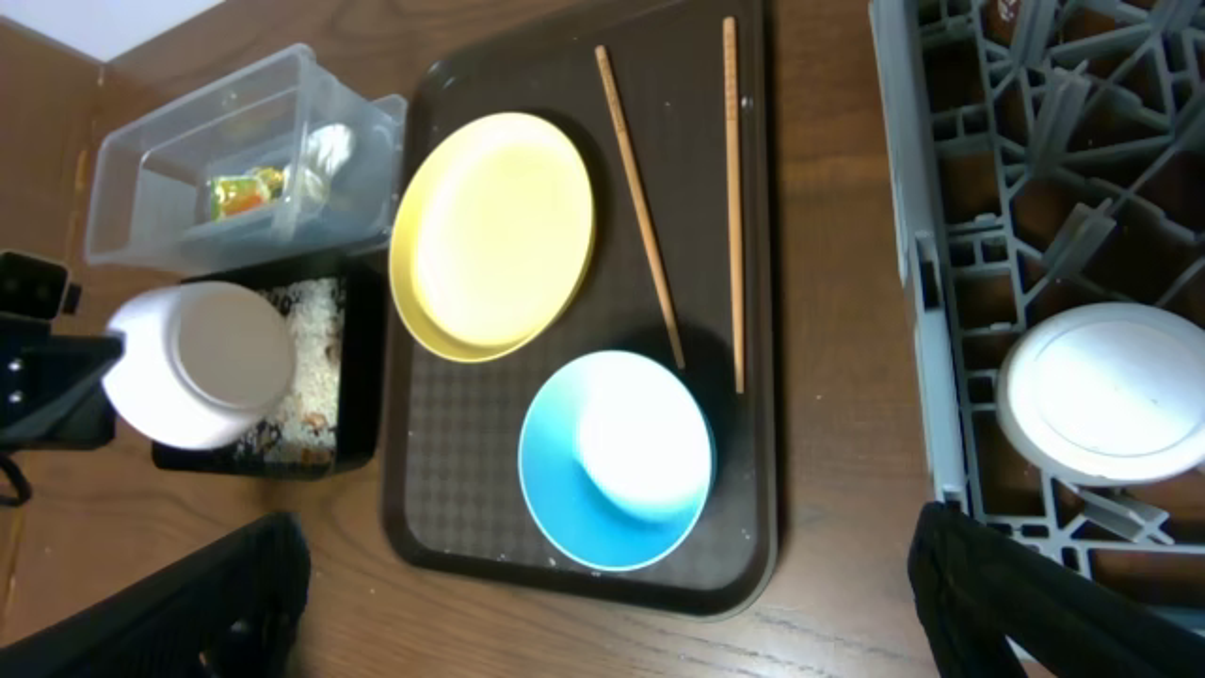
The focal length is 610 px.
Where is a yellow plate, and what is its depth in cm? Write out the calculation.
Pixel: (492, 242)
Edges: (491, 115), (491, 358)
Apparent size = 358 - 115 = 243 px
True size ~ 18.0 cm
Distance = focal length * true size / apparent size = 610 * 18.0 / 243 = 45.2 cm
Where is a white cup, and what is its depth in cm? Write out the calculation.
Pixel: (198, 379)
Edges: (198, 283), (198, 449)
Apparent size = 449 - 283 = 166 px
True size ~ 10.9 cm
Distance = focal length * true size / apparent size = 610 * 10.9 / 166 = 40.1 cm
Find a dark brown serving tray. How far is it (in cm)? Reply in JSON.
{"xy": [462, 530], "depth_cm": 43.6}
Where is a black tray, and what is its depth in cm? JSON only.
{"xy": [324, 264], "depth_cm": 52.0}
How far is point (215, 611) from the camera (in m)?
0.077
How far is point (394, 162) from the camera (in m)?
0.519
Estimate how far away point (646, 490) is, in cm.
37.0
